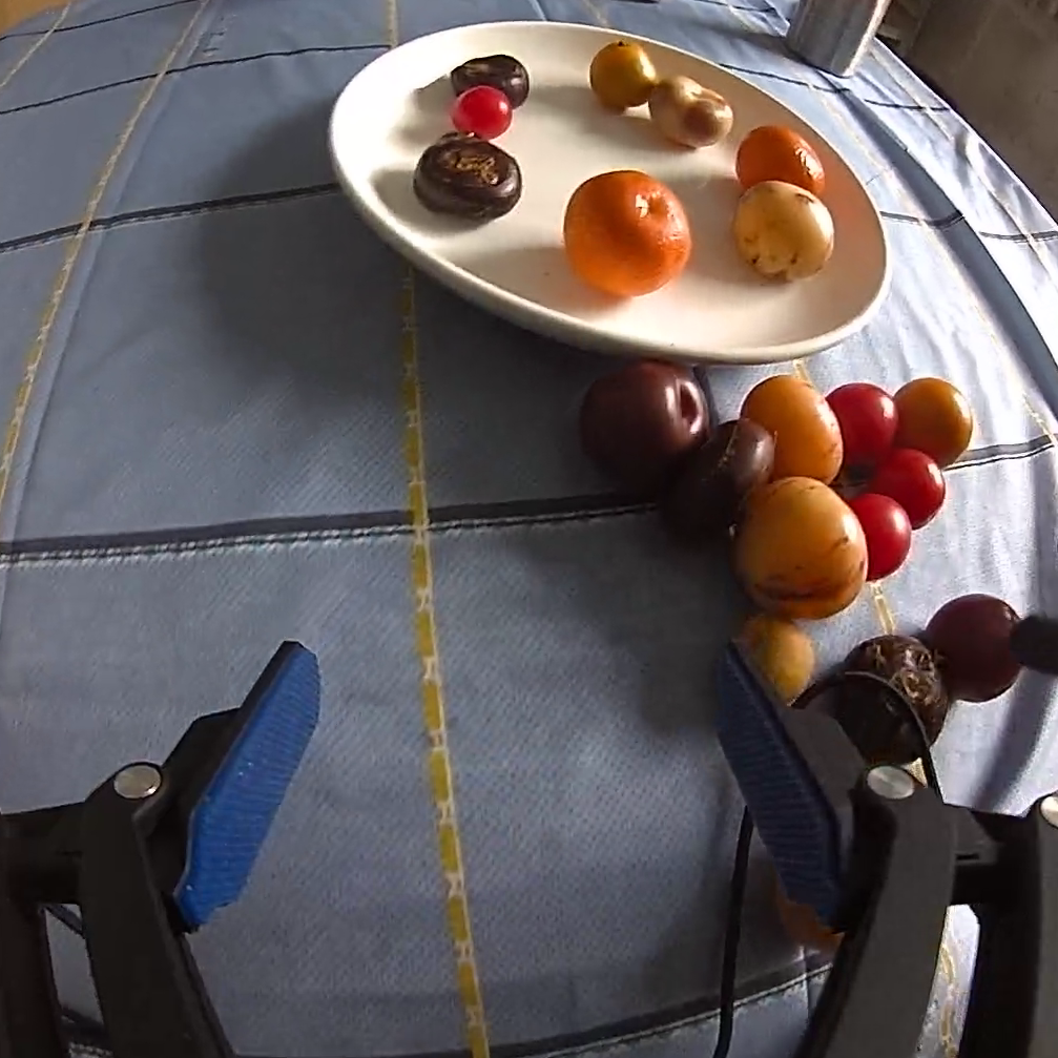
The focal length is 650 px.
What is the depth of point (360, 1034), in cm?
12.6
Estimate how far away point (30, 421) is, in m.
0.20
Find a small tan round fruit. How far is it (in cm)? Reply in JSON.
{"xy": [782, 225], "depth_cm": 23.4}
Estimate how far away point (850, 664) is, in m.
0.18
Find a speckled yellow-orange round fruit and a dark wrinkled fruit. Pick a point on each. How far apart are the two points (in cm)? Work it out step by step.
Speckled yellow-orange round fruit: at (799, 552), depth ~ 16.8 cm
Dark wrinkled fruit: at (734, 462), depth ~ 17.6 cm
Gap across the image ~ 3.0 cm
Depth gap = 17.6 - 16.8 = 0.8 cm
Distance = sqrt(gap across the image**2 + depth gap**2) = sqrt(3.0**2 + 0.8**2) = 3.1 cm
